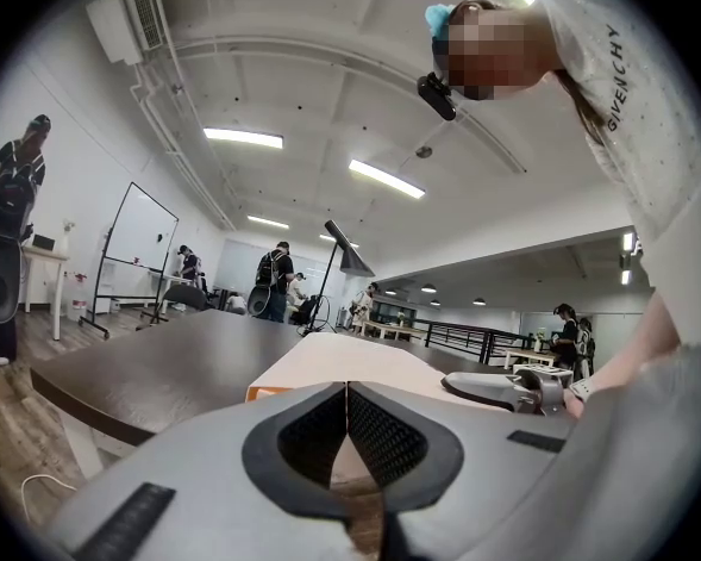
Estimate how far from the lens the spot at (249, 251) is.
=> 18.4ft
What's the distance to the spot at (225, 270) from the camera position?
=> 17.4ft
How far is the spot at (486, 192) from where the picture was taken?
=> 9.1ft
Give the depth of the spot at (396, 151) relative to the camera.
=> 9.3ft
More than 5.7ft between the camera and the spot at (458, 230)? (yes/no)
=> Yes
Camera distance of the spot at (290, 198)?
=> 16.5ft
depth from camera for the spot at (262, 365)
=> 1.1ft
